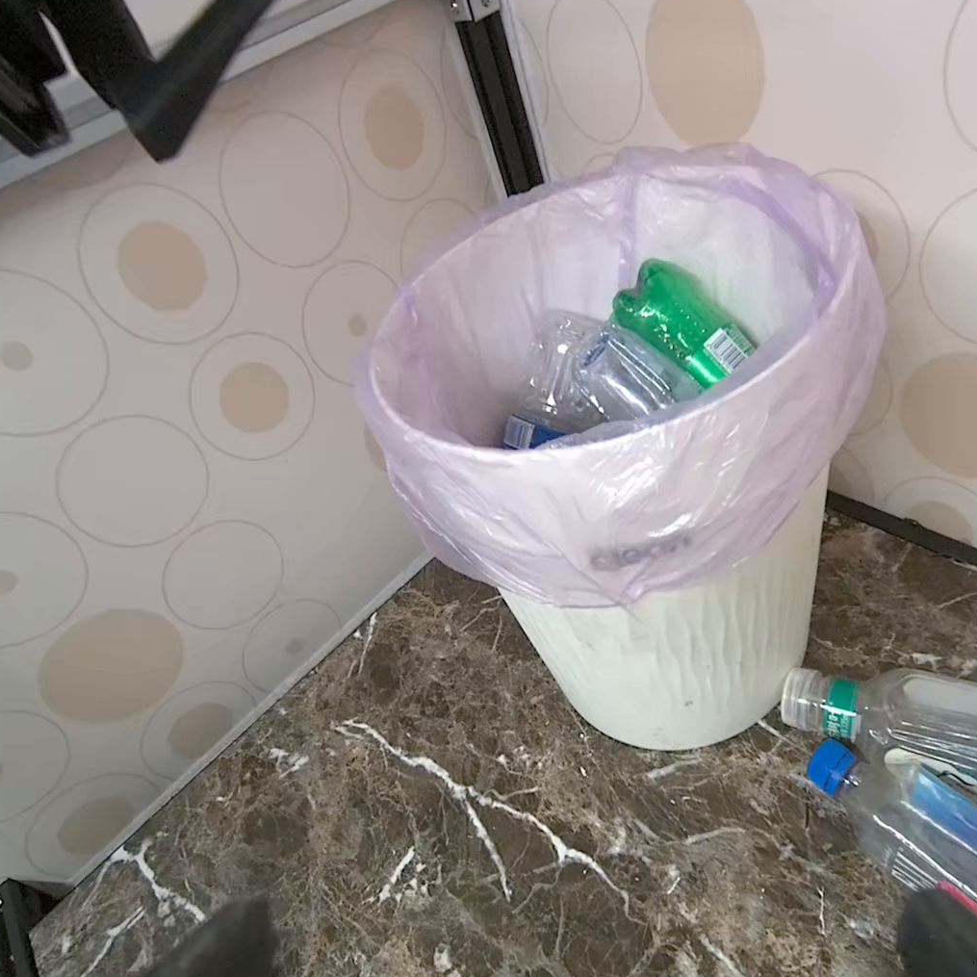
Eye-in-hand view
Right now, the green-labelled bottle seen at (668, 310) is 40 cm from the gripper tips.
